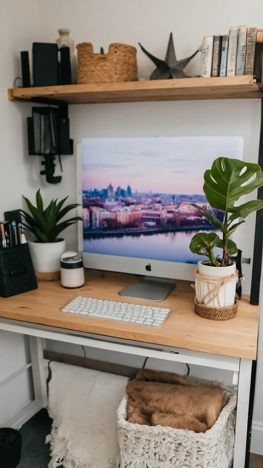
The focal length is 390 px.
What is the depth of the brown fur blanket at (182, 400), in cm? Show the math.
Endpoints: (125, 389), (226, 403)
Actual size ~ 38.2 cm
Size in pixels = sqrt((226 - 125)**2 + (403 - 389)**2) = 102 px
Depth = focal length * actual size / size in pixels = 390 * 38.2 / 102 = 146.1 cm
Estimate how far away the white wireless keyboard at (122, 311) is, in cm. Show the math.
Endpoints: (67, 304), (166, 318)
Actual size ~ 35.0 cm
Size in pixels = sqrt((166 - 67)**2 + (318 - 304)**2) = 100 px
Depth = focal length * actual size / size in pixels = 390 * 35.0 / 100 = 136.5 cm
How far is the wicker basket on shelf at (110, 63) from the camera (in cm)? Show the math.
Endpoints: (77, 63), (137, 63)
Actual size ~ 22.8 cm
Size in pixels = 137 - 77 = 60 px
Depth = focal length * actual size / size in pixels = 390 * 22.8 / 60 = 148.2 cm
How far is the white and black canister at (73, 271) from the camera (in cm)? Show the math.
Endpoints: (71, 251), (72, 288)
Actual size ~ 15.3 cm
Size in pixels = sqrt((72 - 71)**2 + (288 - 251)**2) = 37 px
Depth = focal length * actual size / size in pixels = 390 * 15.3 / 37 = 161.3 cm
